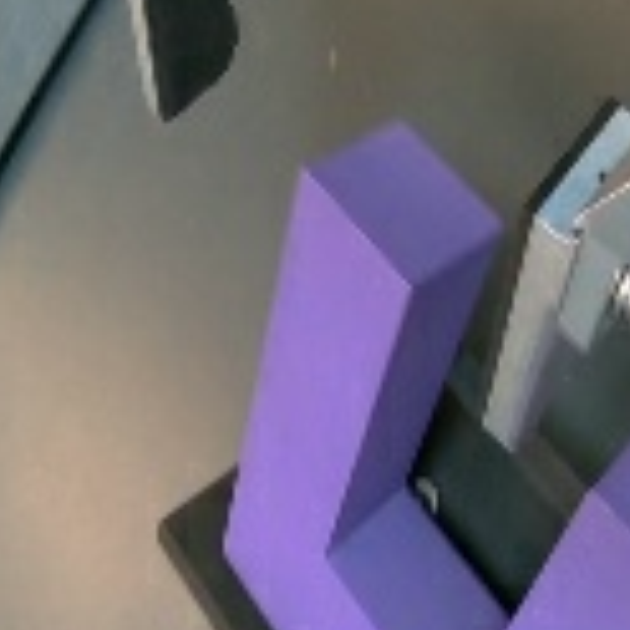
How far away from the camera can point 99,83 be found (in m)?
0.305

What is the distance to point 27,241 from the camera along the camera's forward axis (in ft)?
1.012

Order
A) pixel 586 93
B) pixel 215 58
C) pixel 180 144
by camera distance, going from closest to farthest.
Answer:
pixel 215 58
pixel 586 93
pixel 180 144

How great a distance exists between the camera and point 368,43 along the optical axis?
0.262 m

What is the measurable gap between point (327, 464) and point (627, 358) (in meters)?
0.093

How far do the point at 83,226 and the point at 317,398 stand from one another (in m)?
0.159

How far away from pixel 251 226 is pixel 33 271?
9.5 centimetres

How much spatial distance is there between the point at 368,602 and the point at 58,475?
0.149 meters

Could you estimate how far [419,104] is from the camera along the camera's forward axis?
0.252 metres

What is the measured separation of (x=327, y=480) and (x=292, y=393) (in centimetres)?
1.6

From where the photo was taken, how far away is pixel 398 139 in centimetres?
17.1

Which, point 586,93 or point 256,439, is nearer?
point 256,439

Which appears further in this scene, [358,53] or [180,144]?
[180,144]

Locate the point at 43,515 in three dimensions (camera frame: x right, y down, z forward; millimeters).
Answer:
(-100, 55, 286)

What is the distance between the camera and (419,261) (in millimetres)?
148

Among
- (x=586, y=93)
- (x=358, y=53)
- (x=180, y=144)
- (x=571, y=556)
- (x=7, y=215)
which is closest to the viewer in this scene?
(x=571, y=556)

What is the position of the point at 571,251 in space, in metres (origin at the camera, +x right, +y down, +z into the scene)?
(0.036, -0.007, 0.113)

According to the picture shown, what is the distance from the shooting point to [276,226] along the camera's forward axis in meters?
0.265

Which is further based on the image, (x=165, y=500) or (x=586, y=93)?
(x=165, y=500)

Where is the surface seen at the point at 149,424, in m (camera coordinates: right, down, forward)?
(-0.058, 0.029, 0.274)

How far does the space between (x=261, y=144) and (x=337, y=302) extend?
12.4 cm

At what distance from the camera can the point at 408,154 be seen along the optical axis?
0.552 ft

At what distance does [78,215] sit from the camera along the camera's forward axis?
0.300 metres
